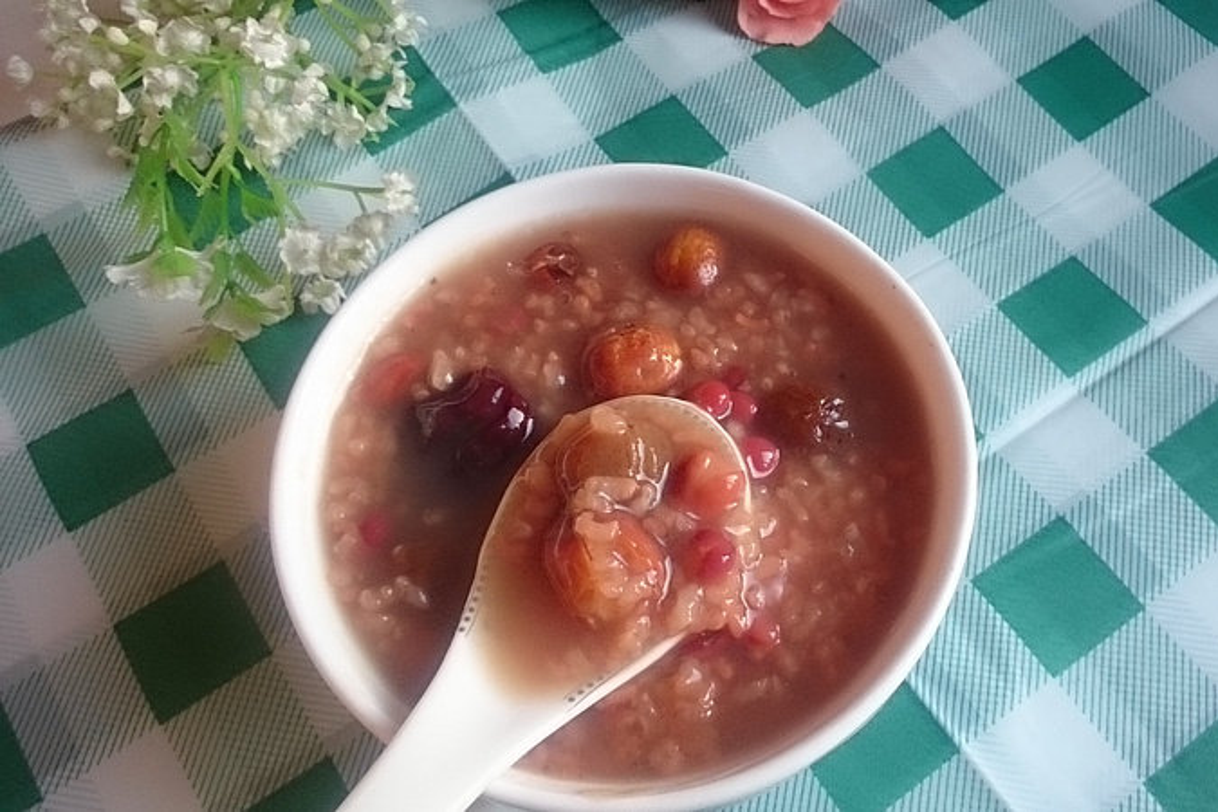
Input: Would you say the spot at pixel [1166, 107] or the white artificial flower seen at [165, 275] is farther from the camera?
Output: spot at pixel [1166, 107]
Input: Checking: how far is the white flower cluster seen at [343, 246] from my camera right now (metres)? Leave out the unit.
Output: 0.364
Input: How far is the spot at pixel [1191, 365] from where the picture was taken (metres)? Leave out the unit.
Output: 0.379
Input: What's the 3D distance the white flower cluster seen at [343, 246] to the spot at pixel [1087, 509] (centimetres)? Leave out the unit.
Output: 15.4
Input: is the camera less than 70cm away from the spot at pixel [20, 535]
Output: yes
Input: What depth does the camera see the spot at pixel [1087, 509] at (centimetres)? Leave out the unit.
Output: 36.0
